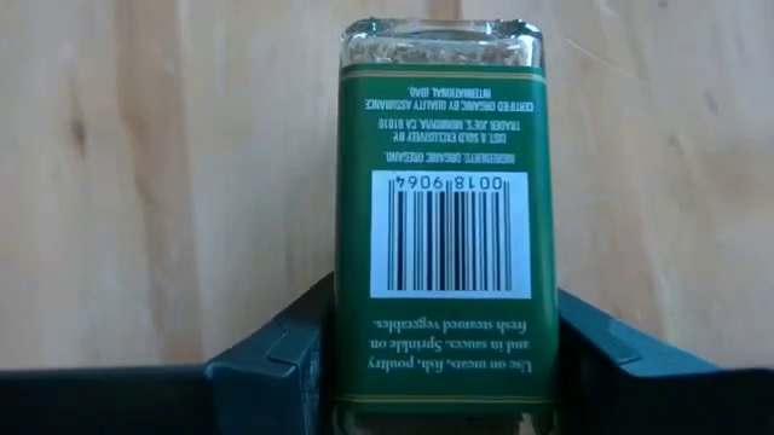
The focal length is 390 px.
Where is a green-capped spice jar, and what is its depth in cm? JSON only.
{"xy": [448, 314], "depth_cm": 6.9}
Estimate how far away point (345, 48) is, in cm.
7.6
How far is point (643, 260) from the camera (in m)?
0.112
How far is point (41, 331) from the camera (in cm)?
10.7
